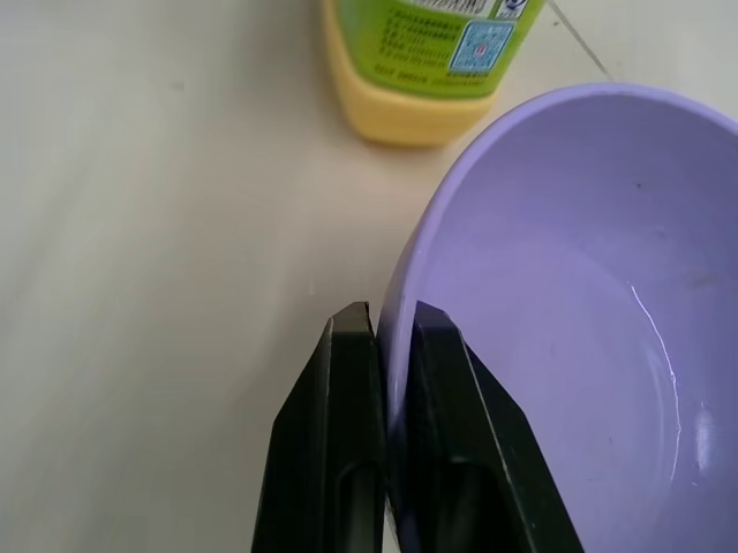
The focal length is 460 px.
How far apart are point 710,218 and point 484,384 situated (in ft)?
0.345

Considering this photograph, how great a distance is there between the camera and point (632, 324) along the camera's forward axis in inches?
5.55

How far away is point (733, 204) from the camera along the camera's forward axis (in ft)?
0.395

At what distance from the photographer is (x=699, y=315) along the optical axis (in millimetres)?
140

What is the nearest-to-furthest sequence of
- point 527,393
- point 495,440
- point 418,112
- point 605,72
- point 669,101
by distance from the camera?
point 495,440 → point 669,101 → point 527,393 → point 418,112 → point 605,72

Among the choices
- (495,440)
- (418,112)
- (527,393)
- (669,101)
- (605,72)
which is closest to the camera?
(495,440)

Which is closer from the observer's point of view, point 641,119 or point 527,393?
point 641,119

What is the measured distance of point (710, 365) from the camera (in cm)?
13.9

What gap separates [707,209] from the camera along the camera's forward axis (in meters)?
0.125

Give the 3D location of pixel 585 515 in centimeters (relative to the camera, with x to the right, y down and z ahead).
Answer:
(6.2, 6.7, 12.6)

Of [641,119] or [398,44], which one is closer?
[641,119]

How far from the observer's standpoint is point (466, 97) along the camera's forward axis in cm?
16.0

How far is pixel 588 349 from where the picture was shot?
0.134 metres

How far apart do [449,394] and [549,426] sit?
0.265ft

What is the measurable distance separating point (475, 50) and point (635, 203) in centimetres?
6.7

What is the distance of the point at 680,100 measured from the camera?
9.5 cm

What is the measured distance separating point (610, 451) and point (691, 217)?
0.071m

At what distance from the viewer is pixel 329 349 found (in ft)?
0.225

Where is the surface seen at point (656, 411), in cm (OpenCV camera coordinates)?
(9.0, 4.2, 13.7)

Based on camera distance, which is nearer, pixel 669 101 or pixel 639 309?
pixel 669 101

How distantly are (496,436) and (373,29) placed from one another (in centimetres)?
12.9

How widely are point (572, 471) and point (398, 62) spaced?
135mm

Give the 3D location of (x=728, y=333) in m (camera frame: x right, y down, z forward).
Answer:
(0.111, 0.017, 0.136)
